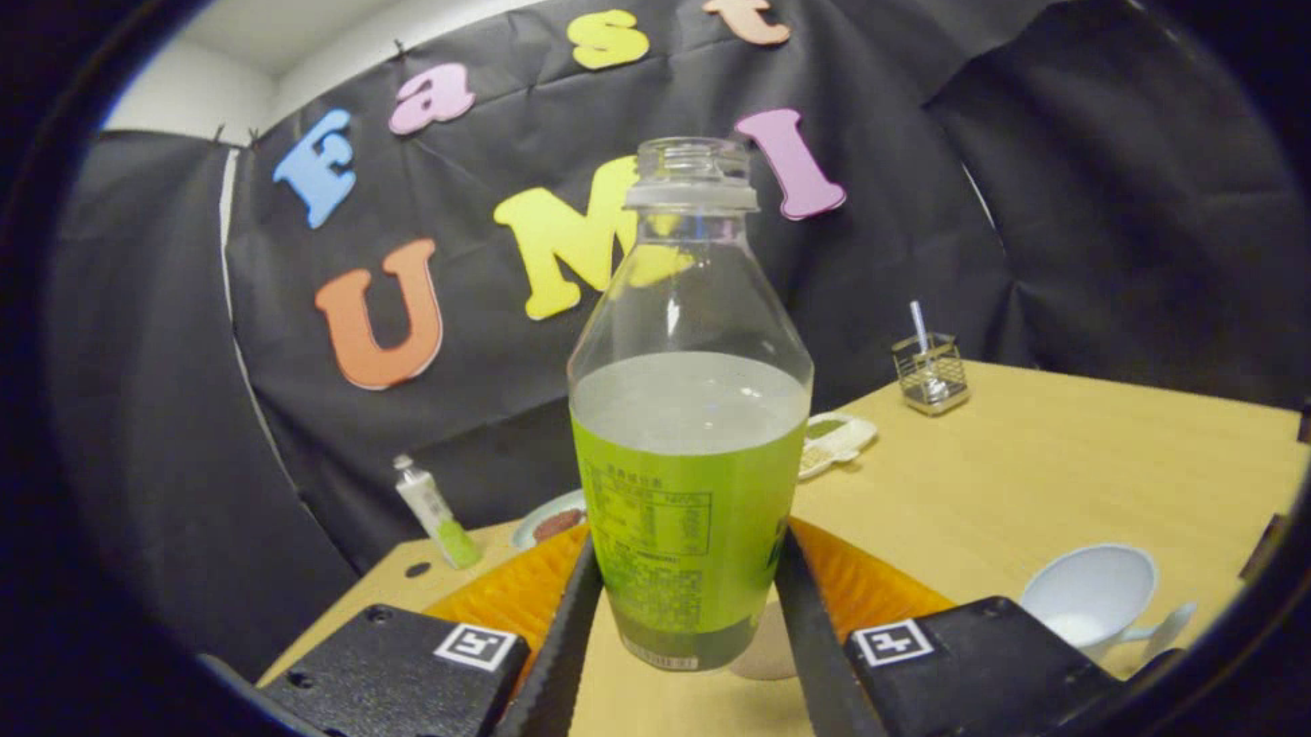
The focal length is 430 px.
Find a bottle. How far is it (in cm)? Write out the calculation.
Location: (689, 367)
Edge pixels: (570, 404), (808, 404)
Apparent span = 808 - 570 = 238 px
True span ≈ 5.5 cm
Distance = focal length · true span / apparent span = 430 · 5.5 / 238 = 9.9 cm
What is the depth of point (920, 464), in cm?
40.3
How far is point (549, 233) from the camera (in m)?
0.739
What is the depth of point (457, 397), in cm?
70.4
